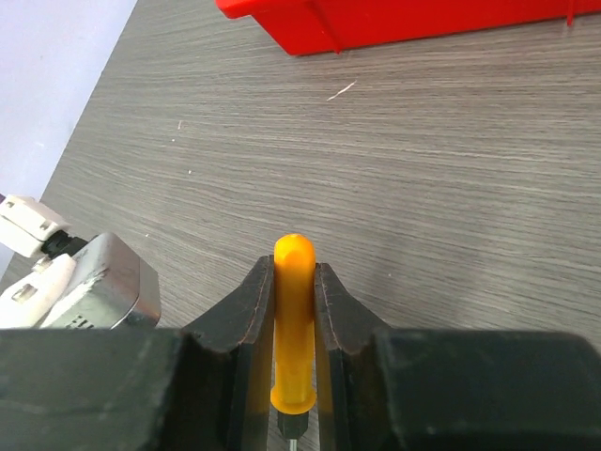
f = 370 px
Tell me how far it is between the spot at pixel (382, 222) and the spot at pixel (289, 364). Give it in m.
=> ~0.113 m
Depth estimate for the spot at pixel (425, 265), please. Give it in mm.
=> Roughly 204 mm.
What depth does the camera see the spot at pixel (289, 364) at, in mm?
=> The depth is 143 mm.
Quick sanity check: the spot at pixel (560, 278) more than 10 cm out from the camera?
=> Yep
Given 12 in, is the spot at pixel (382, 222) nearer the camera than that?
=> Yep
